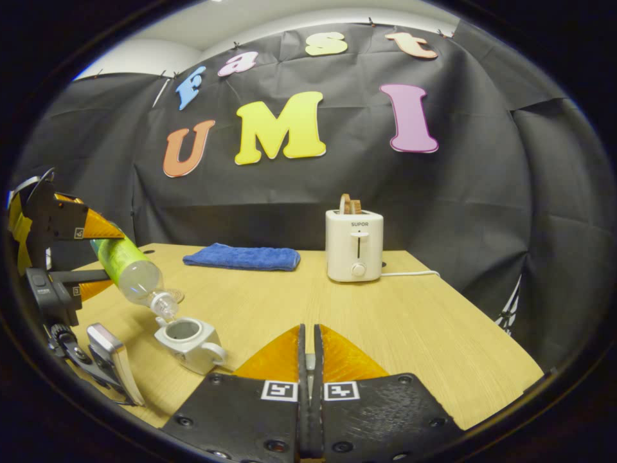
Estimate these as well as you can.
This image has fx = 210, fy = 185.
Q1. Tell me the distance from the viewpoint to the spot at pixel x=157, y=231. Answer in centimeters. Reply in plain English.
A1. Looks like 86.1 centimeters.

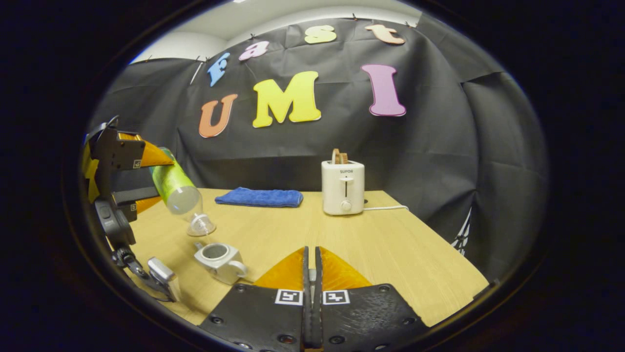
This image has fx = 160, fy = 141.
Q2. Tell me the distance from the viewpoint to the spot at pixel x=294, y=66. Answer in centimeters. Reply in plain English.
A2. Looks like 59.4 centimeters.

